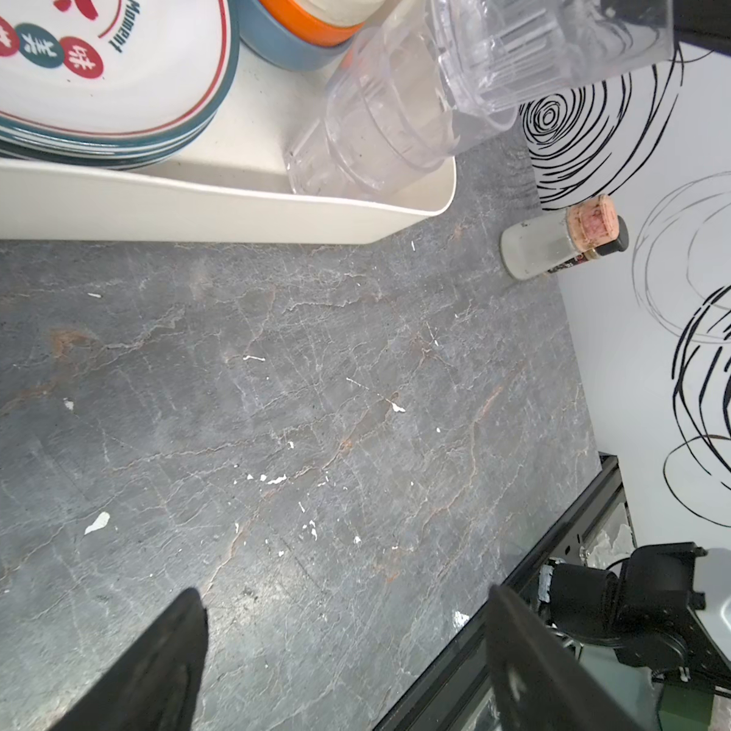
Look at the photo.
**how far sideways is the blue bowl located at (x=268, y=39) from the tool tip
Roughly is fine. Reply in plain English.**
The off-center distance of the blue bowl located at (x=268, y=39) from the gripper centerline is 2 inches to the left.

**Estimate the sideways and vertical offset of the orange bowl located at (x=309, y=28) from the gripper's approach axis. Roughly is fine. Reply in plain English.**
To line the gripper up with the orange bowl located at (x=309, y=28) in its own frame, it should move 1 inch to the left and 6 inches up.

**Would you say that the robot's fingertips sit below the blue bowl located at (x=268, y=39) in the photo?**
Yes.

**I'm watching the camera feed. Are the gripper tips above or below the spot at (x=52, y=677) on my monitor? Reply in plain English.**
In the image, the gripper tips are above the spot at (x=52, y=677).

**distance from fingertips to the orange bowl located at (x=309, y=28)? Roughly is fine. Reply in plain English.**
Distance from the claw tips to the orange bowl located at (x=309, y=28) is estimated at 12 inches.

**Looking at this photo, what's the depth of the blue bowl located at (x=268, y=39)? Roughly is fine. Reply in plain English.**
The blue bowl located at (x=268, y=39) lies at roughly 10 inches from the camera.

